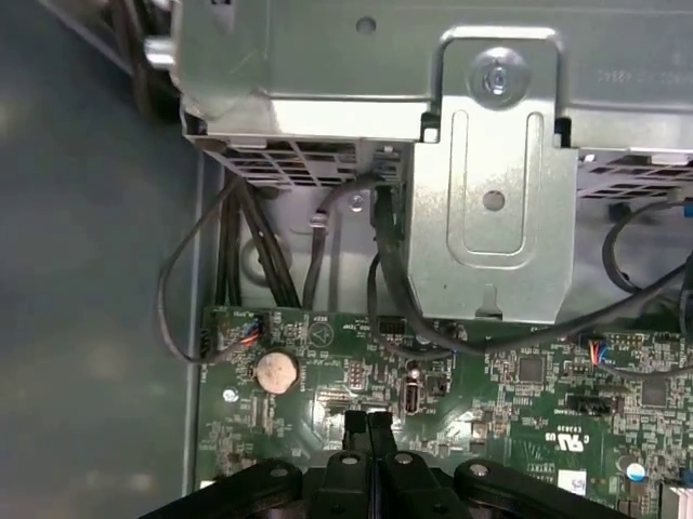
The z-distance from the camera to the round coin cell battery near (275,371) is 20.7 cm.
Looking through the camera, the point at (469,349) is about 18.5 cm away.
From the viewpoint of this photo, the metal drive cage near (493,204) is 12.7 cm away.
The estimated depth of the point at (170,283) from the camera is 18.5 cm.
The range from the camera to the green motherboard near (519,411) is 20.6 cm.
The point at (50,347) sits 11.2 cm from the camera.
